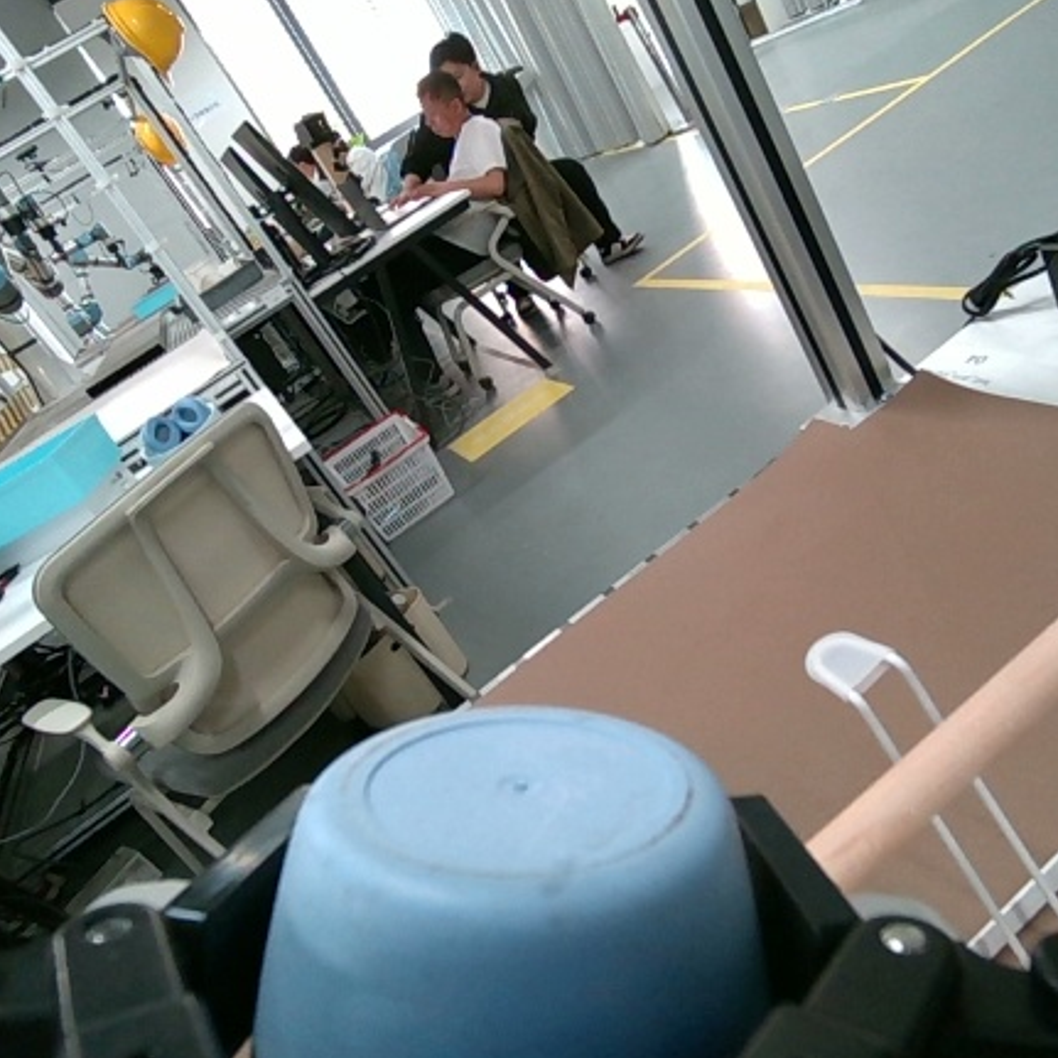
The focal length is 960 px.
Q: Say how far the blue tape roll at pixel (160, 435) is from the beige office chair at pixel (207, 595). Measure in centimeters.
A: 72.9
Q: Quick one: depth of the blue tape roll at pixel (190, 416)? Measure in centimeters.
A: 199.7
